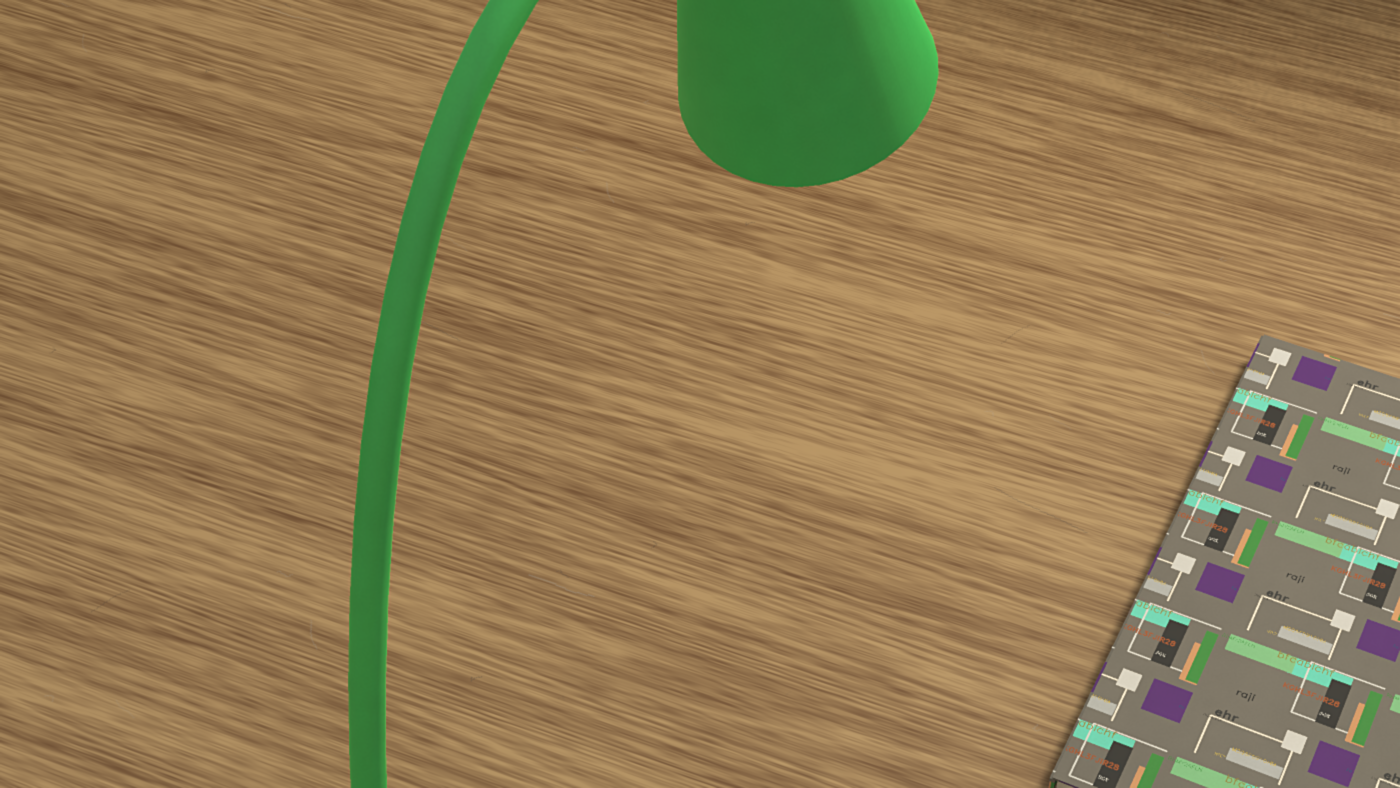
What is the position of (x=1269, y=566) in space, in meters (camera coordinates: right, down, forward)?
(0.212, 0.064, 0.924)

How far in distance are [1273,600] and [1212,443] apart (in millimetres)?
80

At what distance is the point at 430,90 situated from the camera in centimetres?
113.5

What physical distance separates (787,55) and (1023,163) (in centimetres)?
48.5

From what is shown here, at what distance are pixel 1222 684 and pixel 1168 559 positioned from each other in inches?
2.34

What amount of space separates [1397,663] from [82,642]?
47.7 cm

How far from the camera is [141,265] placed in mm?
1052

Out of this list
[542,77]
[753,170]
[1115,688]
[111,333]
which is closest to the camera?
[753,170]

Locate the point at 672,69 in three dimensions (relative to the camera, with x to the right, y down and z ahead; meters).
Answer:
(-0.013, -0.150, 1.147)

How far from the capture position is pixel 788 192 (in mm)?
1088

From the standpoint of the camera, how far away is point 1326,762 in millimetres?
863

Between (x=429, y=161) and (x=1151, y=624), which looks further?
(x=1151, y=624)

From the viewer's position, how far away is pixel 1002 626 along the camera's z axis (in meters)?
0.92

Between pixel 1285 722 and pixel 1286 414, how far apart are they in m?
0.15

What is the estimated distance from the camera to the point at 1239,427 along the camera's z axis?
97.4cm

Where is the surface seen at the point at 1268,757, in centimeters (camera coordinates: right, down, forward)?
(19.8, 12.6, 86.4)

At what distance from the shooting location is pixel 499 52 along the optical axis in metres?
0.55

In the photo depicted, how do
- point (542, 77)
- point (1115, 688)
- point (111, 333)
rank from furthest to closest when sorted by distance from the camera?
1. point (542, 77)
2. point (111, 333)
3. point (1115, 688)

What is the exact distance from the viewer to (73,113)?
1.12 metres

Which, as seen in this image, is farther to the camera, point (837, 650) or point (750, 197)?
point (750, 197)

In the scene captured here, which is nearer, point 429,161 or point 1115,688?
point 429,161

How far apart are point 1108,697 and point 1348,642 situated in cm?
9.3

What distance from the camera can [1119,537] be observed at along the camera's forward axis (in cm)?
95.0
